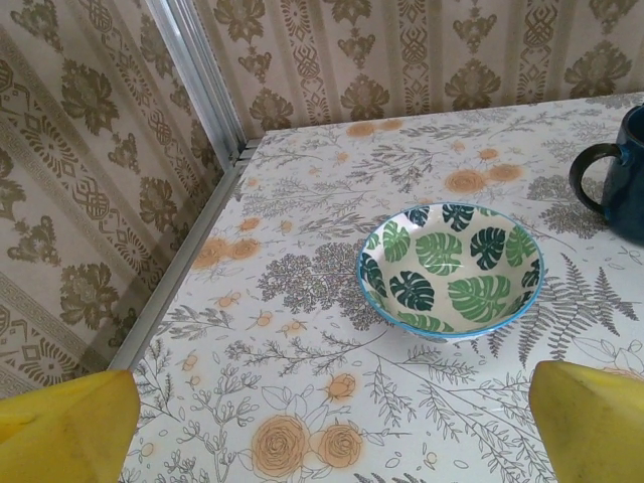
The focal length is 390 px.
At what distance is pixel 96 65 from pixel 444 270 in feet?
1.293

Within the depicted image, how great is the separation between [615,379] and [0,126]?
0.407 meters

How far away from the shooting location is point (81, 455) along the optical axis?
0.075m

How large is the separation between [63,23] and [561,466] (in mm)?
475

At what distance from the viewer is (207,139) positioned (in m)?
0.588

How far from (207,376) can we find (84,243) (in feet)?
0.623

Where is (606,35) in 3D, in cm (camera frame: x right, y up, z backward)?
(31.8, 23.4, -44.0)

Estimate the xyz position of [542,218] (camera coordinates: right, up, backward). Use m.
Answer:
(0.195, 0.021, -0.349)

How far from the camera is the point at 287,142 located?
0.554m

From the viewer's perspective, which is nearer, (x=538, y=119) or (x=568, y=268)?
(x=568, y=268)

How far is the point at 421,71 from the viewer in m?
0.507

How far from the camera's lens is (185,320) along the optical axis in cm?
35.6

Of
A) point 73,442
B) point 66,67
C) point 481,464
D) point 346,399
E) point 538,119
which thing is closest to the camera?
point 73,442

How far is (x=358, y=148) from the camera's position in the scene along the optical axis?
50.2cm

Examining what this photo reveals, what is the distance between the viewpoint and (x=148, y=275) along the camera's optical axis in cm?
46.1

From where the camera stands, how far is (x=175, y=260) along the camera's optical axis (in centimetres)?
48.2

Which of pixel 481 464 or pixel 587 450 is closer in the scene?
pixel 587 450
